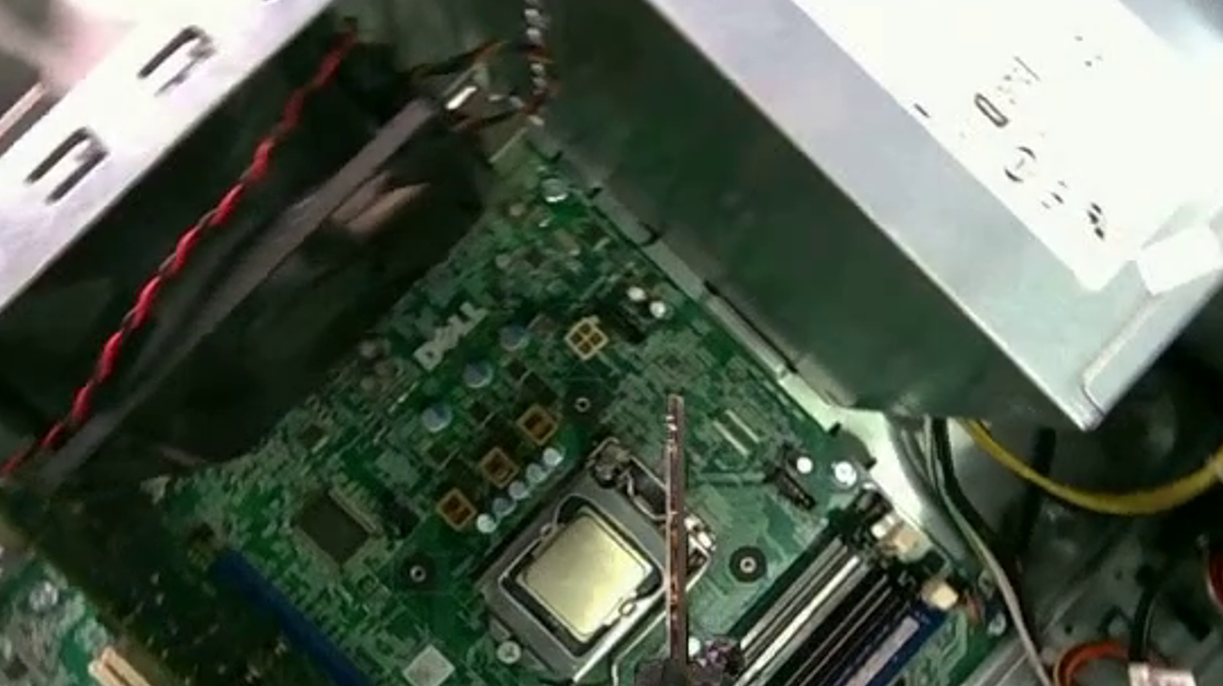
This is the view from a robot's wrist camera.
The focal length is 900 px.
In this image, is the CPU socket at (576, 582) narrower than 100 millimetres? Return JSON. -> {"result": true}
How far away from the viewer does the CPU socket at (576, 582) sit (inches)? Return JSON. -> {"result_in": 11.2}
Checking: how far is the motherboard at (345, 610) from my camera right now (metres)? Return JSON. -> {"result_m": 0.284}
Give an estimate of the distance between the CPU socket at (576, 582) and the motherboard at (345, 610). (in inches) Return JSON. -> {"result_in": 2.9}
